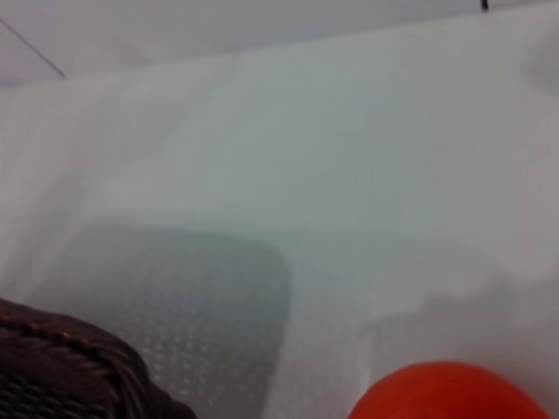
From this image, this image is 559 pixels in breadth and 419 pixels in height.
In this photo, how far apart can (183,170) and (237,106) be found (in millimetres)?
68

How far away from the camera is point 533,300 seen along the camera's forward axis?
0.880 feet

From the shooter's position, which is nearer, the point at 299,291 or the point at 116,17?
the point at 299,291

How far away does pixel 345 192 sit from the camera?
0.346 meters

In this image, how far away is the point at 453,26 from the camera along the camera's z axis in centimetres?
36.9

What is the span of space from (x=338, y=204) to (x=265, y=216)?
0.178 feet

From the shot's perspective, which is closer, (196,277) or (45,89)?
(196,277)

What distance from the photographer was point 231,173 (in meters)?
0.400

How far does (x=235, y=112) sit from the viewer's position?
429 mm

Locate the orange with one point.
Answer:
[450,394]

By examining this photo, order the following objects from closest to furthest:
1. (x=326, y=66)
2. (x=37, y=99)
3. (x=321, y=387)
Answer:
(x=321, y=387), (x=326, y=66), (x=37, y=99)

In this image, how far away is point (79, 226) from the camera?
1.483 ft

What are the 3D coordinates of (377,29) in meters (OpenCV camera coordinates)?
(0.069, -0.136, 0.399)

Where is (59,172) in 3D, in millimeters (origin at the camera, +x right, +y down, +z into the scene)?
(-211, -36, 500)

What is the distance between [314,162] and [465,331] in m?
0.152

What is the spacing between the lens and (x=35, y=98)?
58.2 cm

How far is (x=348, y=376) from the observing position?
29.2cm

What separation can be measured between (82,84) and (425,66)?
361 millimetres

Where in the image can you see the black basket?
(60, 367)
